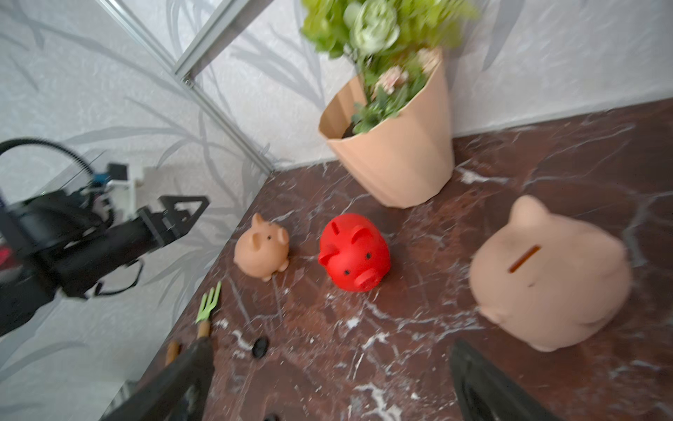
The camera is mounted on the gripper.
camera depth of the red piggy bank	32.4 centimeters
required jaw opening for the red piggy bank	9.4 centimeters
